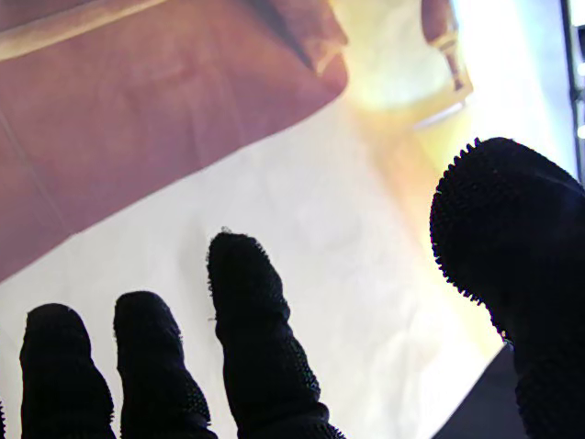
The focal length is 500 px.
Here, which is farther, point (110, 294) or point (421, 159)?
point (421, 159)

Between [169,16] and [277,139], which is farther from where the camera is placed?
[277,139]

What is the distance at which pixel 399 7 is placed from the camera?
114.5 centimetres

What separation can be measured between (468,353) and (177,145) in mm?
898

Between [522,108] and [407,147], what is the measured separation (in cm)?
47.8

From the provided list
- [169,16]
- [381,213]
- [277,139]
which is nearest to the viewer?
[169,16]

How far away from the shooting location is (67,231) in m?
0.722

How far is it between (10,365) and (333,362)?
609mm

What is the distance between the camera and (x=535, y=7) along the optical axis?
4.400ft

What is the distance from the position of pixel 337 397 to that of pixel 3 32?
2.869 ft

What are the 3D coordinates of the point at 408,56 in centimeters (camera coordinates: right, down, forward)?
(24.7, -35.7, 116.5)

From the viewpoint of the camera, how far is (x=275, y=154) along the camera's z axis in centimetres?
94.3

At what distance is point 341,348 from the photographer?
103.9 cm

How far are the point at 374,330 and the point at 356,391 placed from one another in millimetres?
133

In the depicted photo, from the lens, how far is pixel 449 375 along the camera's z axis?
1248 mm

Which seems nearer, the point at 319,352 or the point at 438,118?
the point at 319,352

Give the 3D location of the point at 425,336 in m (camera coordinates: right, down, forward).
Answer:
(0.298, 0.269, 1.198)

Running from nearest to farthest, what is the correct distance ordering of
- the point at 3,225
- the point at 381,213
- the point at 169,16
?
the point at 3,225 → the point at 169,16 → the point at 381,213

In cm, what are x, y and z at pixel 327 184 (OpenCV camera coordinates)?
(6.4, -6.9, 102.0)

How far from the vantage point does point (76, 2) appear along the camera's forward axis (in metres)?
0.692

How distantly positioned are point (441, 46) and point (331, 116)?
1.293 feet

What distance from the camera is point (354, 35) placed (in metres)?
1.056

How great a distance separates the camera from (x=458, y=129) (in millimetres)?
1288
